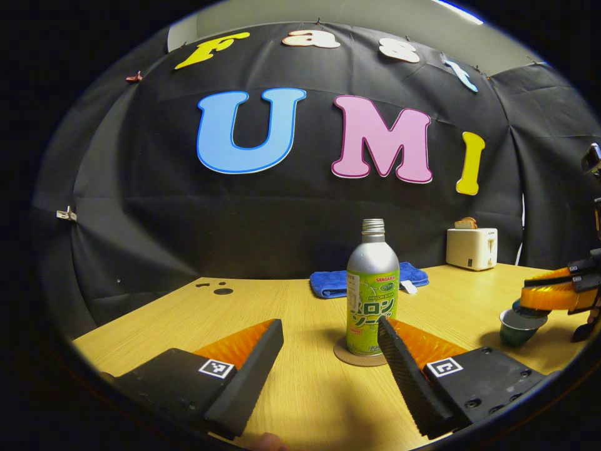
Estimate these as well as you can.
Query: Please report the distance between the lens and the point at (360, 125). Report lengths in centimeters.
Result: Maybe 47.7 cm.
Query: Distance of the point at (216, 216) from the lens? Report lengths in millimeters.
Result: 488 mm or so.
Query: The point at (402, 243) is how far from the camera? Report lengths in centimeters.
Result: I'd estimate 49.7 cm.
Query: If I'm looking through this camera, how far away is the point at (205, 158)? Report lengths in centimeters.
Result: I'd estimate 45.5 cm.
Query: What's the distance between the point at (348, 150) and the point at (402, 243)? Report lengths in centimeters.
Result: Just about 32.1 cm.
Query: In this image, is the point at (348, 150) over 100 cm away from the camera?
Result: No
